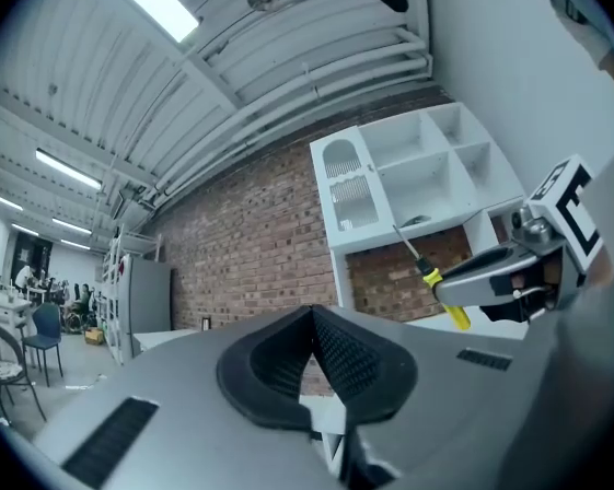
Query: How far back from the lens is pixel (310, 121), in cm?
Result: 135.4
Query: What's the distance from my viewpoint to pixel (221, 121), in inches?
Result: 56.9
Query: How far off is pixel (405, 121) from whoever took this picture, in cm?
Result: 73.3
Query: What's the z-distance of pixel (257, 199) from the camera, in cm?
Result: 141.9
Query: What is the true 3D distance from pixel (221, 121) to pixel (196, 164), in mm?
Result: 562
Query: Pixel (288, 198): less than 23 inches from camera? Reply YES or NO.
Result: NO.
